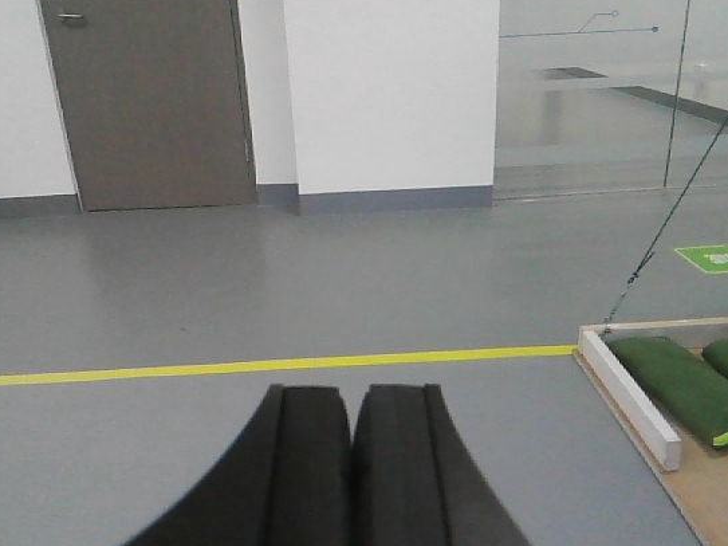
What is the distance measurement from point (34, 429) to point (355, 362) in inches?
33.67

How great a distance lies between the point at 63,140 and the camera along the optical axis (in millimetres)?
3288

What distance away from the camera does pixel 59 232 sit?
10.343ft

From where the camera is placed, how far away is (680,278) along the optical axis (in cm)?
239.7

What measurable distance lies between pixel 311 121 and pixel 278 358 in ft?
4.82

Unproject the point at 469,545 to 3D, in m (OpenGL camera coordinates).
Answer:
(0.014, -0.035, -0.087)

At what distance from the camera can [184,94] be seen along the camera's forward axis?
3.23 m

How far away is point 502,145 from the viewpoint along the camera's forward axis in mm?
3248

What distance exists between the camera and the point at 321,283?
8.080 ft

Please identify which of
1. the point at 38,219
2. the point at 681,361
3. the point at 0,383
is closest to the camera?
the point at 681,361

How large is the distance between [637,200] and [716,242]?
1.947 feet

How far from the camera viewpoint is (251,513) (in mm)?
91

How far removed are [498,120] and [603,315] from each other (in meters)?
1.39

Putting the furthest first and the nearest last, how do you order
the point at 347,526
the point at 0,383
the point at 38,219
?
the point at 38,219 > the point at 0,383 > the point at 347,526

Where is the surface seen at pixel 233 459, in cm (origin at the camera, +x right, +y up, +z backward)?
(-2.0, -2.9, -10.4)

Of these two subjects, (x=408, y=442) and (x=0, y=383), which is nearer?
(x=408, y=442)

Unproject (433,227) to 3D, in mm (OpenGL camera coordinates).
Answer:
(316, 207, -2996)

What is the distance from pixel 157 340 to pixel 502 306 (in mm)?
1129

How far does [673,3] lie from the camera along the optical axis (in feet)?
10.06

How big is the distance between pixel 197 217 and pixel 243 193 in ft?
0.94

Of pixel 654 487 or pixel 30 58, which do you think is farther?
pixel 30 58

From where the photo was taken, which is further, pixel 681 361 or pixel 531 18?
pixel 531 18

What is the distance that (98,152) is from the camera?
332.1cm
